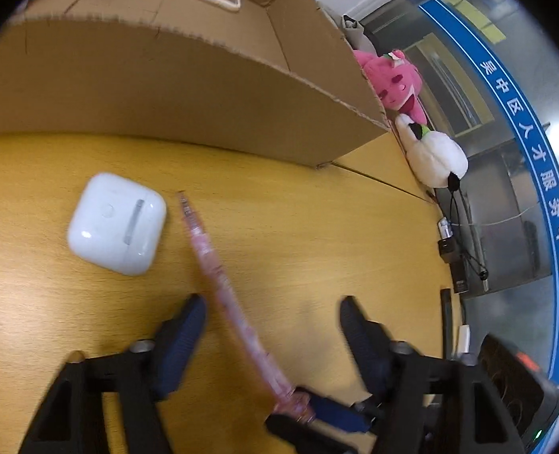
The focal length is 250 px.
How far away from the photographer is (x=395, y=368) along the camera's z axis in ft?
0.217

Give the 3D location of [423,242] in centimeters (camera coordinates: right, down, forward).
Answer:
(26.6, 2.8, 39.6)

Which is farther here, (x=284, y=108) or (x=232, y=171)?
(x=232, y=171)

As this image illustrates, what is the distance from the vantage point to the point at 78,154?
9.5 centimetres

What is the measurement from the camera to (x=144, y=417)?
1.65 inches

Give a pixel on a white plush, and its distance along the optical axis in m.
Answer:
[435,152], 0.401 m

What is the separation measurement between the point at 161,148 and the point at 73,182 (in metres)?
0.057

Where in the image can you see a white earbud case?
[116, 227]

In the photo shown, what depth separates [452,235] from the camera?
1.761 ft

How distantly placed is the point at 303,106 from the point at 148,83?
0.256 ft

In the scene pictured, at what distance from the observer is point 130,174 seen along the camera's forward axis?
4.50 inches

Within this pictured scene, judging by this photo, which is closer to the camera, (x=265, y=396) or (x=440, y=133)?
(x=265, y=396)

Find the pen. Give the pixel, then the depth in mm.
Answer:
(222, 275), 125 mm

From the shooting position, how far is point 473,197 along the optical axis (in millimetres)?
556

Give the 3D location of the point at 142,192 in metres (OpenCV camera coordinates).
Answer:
(-0.061, -0.016, 0.097)

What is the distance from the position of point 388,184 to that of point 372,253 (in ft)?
0.489

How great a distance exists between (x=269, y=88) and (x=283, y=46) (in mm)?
238

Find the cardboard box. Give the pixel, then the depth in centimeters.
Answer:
[175, 75], 7.8 centimeters

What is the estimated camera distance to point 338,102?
0.384ft

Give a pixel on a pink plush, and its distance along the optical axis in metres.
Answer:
[394,80], 0.393 metres

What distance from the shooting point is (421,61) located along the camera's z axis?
2.012 ft

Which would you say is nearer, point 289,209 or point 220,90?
point 220,90
